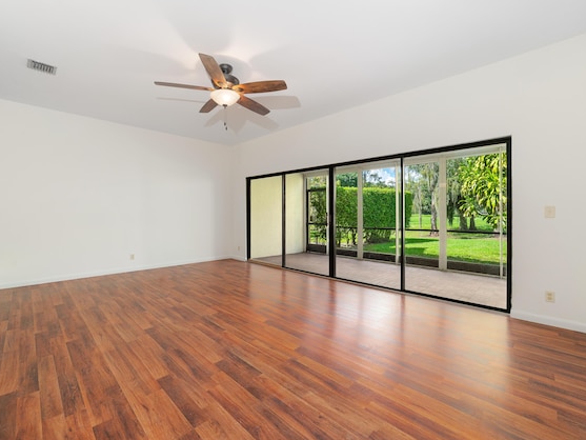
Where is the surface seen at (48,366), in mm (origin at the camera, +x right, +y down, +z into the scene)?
(-1914, 1148, 2068)

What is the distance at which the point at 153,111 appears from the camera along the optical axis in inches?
183

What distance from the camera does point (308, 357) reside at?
88.3 inches

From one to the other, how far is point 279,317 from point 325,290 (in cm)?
134

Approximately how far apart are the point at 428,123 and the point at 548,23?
4.59 ft

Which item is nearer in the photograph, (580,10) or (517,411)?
(517,411)

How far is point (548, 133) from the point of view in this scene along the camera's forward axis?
2925 millimetres

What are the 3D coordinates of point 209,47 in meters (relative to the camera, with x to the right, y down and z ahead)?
(-0.89, -1.83, 2.83)

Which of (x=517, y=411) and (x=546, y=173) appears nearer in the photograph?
(x=517, y=411)

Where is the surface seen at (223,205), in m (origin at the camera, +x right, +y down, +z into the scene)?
(-1.85, -0.38, 7.10)

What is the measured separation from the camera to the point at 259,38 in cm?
272

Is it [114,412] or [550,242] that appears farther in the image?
[550,242]

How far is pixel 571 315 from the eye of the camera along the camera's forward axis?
2.82 m

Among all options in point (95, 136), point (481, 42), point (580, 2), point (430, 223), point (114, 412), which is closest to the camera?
point (114, 412)

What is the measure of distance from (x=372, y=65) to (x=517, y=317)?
11.0ft

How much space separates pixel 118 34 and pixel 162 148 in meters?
3.55

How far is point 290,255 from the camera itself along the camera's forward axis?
775 cm

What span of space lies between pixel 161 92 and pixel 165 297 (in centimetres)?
300

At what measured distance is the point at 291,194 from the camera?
25.1 ft

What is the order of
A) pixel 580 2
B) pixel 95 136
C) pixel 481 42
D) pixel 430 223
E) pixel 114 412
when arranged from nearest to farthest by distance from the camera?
1. pixel 114 412
2. pixel 580 2
3. pixel 481 42
4. pixel 95 136
5. pixel 430 223

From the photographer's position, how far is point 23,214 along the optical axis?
171 inches

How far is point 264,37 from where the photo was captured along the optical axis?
107 inches

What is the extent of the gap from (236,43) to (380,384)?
3.33m
